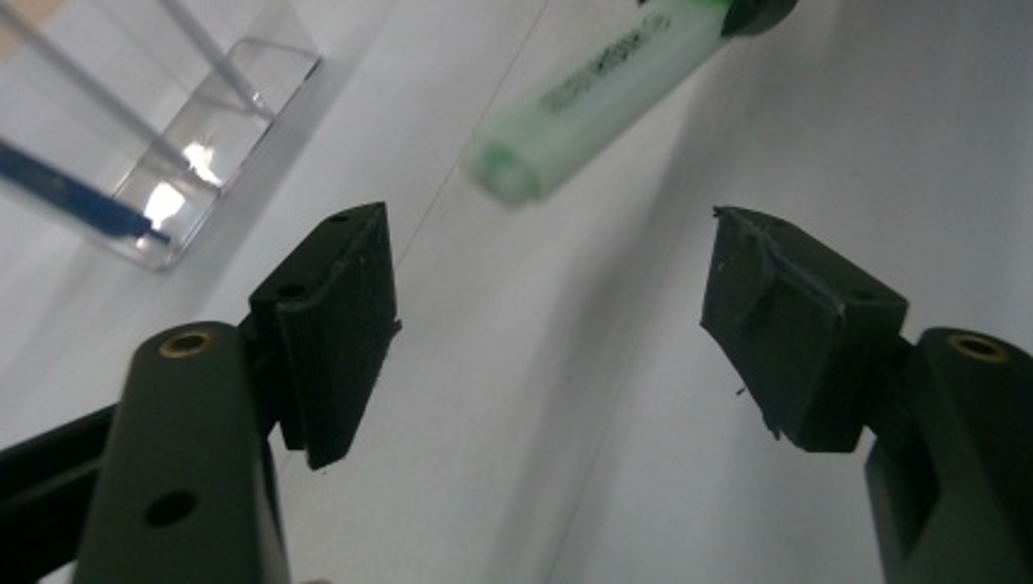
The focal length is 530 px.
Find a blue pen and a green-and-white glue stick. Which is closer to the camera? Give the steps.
Blue pen: pixel (115, 220), depth ~ 19.8 cm
Green-and-white glue stick: pixel (544, 137), depth ~ 12.5 cm
Compare the depths: 12.5 < 19.8
Closer: green-and-white glue stick
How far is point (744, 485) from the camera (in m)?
0.147
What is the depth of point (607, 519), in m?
0.150
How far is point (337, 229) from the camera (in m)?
0.099
